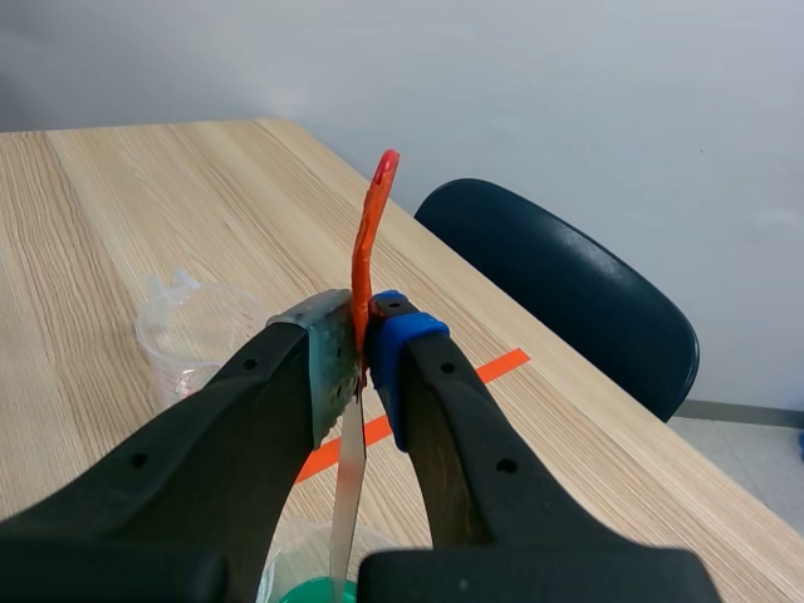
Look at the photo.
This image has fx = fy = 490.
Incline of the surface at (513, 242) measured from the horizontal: 53 degrees
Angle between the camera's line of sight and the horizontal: 39 degrees
